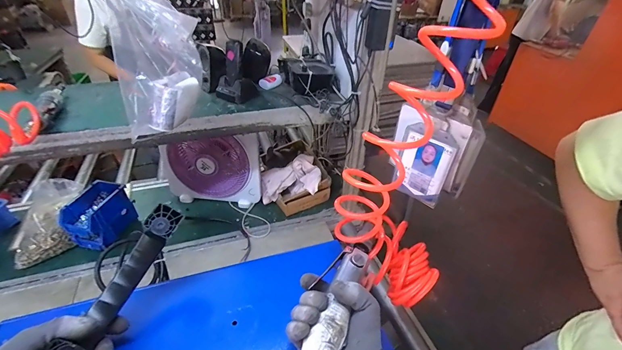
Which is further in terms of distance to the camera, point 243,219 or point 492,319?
point 492,319

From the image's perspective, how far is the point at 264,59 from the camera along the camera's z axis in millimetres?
853

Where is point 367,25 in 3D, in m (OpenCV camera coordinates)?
(0.122, -0.322, 0.644)

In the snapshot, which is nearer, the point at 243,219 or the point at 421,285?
the point at 421,285

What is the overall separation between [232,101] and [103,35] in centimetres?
113.8

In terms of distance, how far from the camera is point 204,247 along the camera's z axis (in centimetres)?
90.5

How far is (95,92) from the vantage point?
0.774 meters

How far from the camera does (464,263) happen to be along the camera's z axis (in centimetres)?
224.4

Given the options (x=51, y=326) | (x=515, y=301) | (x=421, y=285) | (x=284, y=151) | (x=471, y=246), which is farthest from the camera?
(x=471, y=246)

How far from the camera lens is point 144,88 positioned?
51.7 cm

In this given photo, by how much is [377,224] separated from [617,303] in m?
0.458

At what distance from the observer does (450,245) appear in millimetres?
2326

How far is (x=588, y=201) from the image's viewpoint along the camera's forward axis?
22.44 inches

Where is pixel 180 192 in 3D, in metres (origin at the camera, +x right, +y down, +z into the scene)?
(-0.459, 0.062, 1.055)

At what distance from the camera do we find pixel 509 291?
81.20 inches

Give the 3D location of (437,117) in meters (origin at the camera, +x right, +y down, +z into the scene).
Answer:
(0.170, -0.078, 0.405)

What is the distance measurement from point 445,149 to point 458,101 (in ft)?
0.209

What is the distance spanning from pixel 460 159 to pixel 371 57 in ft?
1.293

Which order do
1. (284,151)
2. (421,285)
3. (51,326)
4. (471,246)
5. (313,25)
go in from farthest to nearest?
(471,246)
(284,151)
(313,25)
(421,285)
(51,326)

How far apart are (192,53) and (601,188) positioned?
0.725 metres

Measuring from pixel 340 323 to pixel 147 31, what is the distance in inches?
22.38

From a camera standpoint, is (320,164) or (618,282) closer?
(618,282)

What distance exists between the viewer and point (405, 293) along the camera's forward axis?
1.442 ft
